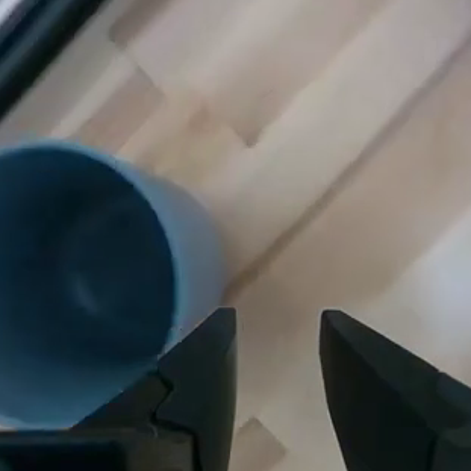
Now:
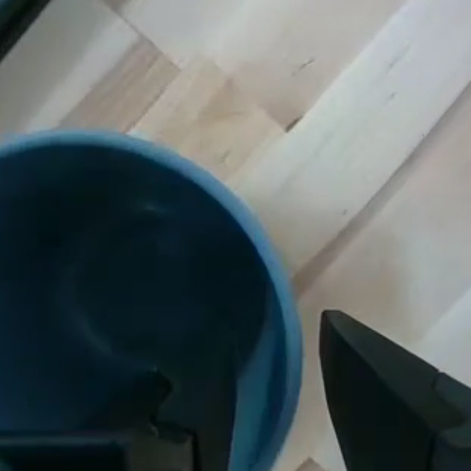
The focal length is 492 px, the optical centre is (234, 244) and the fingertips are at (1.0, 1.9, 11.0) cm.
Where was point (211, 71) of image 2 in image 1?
[190, 99]
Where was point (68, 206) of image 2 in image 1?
[66, 199]
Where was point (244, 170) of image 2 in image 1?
[208, 178]
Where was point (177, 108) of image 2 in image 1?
[162, 127]
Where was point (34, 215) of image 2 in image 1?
[35, 203]
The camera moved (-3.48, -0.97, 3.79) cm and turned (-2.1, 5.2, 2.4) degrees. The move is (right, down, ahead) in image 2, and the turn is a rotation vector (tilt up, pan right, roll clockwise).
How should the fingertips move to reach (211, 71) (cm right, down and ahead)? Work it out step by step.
In image 1: (190, 99)
Lens distortion: small
Corrected for the turn = (190, 99) rotated by (2.1, -5.2, -2.4) degrees = (137, 80)
Shift in x = 137 - 211 = -74 px
Pixels from centre = 137 - 234 = -97 px
Depth = (focal length · move right - pixels from centre · move ahead) / shift = (492 · (-3.48) - (-97) · 3.79) / (-74) = (-1712.16 - (-367.63)) / (-74) = -1344.53 / (-74) = 18.2 cm
Right of the camera = (x - centre x) · depth / focal length = (211 - 234) · 18.2 / 492 = -0.9 cm
Down from the camera = (y - centre y) · depth / focal length = (71 - 244) · 18.2 / 492 = -6.4 cm
Offset = (right, down, depth) - fingertips = (-0.9, -6.4, 18.2) - (1.0, 1.9, 11.0) = (-1.9, -8.3, 7.2) cm
Between the fingers? no
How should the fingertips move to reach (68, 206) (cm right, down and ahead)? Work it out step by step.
In image 1: (66, 199)
Lens distortion: small
Corrected for the turn = (66, 199) rotated by (2.1, -5.2, -2.4) degrees = (11, 187)
Shift in x = 11 - 68 = -57 px
Pixels from centre = 11 - 234 = -223 px
Depth = (focal length · move right - pixels from centre · move ahead) / shift = (492 · (-3.48) - (-223) · 3.79) / (-57) = (-1712.16 - (-845.17)) / (-57) = -866.99 / (-57) = 15.2 cm
Right of the camera = (x - centre x) · depth / focal length = (68 - 234) · 15.2 / 492 = -5.1 cm
Down from the camera = (y - centre y) · depth / focal length = (206 - 244) · 15.2 / 492 = -1.2 cm
Offset = (right, down, depth) - fingertips = (-5.1, -1.2, 15.2) - (1.0, 1.9, 11.0) = (-6.1, -3.1, 4.2) cm
Between the fingers? no
